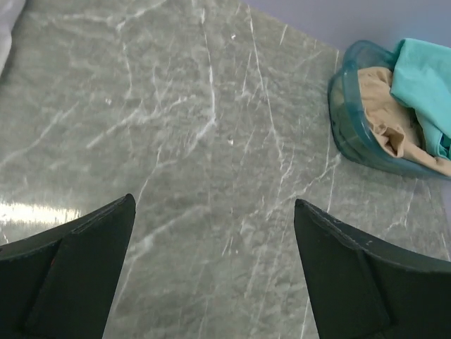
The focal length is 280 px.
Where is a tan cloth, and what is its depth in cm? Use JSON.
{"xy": [397, 131], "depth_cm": 43.8}
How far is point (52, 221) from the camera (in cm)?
28.3
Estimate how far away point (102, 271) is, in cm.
11.1
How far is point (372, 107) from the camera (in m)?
0.566
